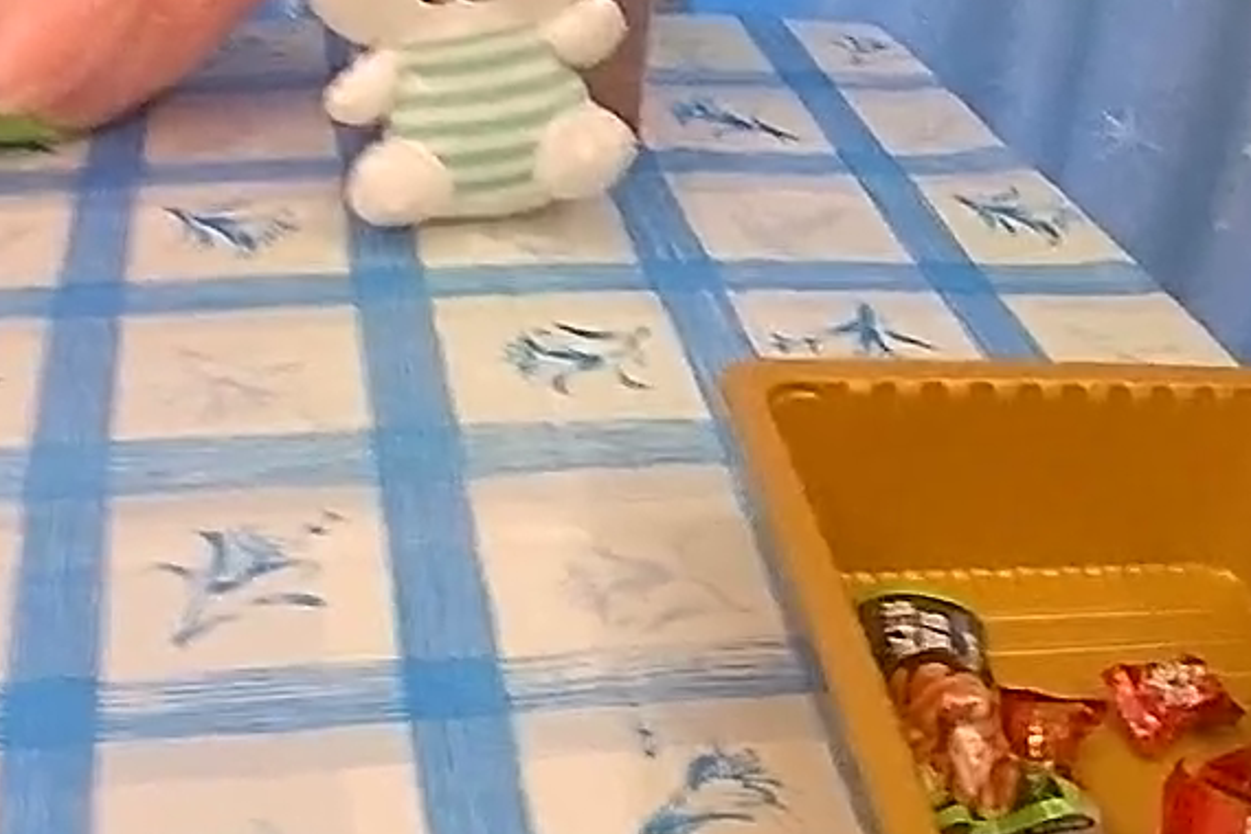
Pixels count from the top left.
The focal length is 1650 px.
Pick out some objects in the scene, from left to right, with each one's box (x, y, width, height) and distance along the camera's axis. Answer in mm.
red snack packet: [999, 687, 109, 90], 452 mm
red snack packet: [1104, 654, 136, 101], 477 mm

